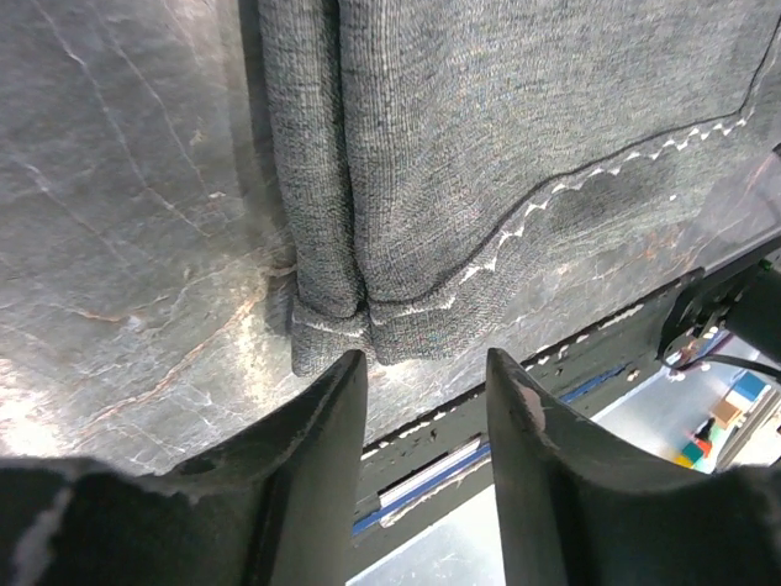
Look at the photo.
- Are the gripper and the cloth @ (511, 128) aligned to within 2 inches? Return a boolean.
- True
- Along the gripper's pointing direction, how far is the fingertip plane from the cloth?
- Approx. 2.7 inches
